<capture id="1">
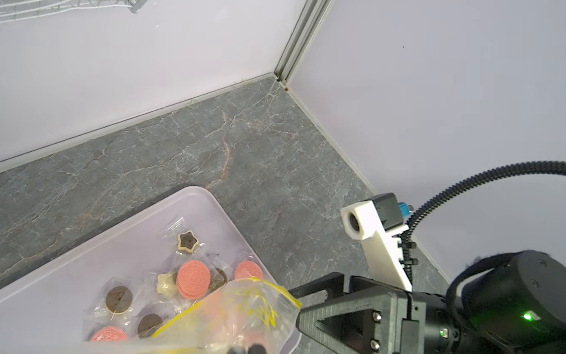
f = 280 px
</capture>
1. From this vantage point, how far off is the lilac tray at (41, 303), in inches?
11.1 in.
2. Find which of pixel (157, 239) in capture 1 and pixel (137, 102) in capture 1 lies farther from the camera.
Pixel (137, 102) in capture 1.
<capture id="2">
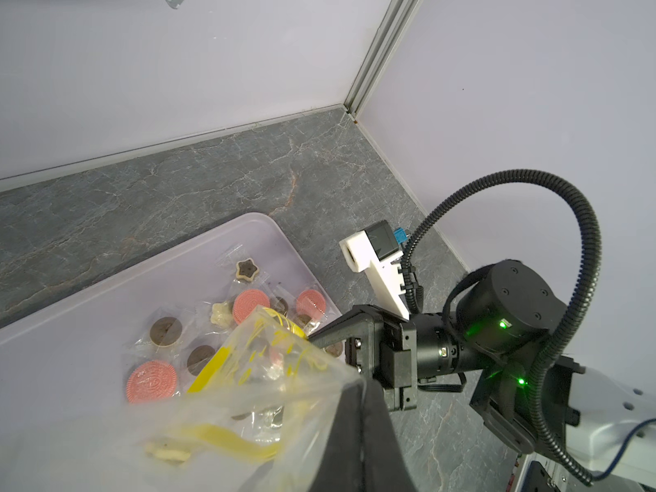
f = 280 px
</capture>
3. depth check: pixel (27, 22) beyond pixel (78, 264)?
No.
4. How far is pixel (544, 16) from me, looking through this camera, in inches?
14.6 in.
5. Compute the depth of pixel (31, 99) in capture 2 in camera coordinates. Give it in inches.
12.5 in.
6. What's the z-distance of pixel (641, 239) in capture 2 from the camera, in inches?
14.9 in.
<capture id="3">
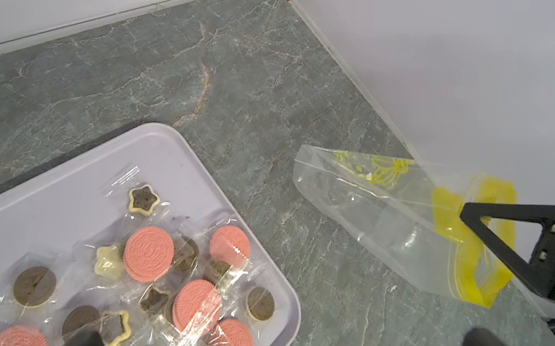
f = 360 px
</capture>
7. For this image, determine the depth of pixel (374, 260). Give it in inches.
18.6 in.
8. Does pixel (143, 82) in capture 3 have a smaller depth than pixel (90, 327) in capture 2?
No.
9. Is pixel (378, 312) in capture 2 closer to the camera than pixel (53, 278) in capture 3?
Yes.
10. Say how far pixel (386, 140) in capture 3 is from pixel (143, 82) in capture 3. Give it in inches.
14.3 in.
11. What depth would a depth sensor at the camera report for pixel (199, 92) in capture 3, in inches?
18.3 in.
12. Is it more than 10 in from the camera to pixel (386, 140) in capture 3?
Yes.
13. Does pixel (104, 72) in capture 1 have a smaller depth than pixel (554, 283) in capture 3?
No.
